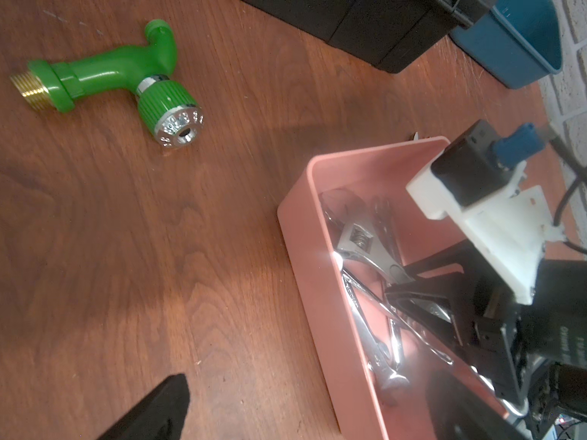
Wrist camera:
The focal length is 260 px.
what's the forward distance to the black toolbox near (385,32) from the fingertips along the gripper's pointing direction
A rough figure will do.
266 mm
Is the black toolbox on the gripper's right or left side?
right
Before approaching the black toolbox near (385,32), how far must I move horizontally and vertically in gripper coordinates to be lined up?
78 mm to the right; 141 mm up
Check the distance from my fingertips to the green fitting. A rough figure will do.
211 mm
